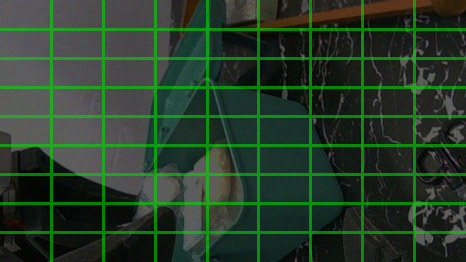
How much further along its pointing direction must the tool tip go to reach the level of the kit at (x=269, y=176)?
14 cm

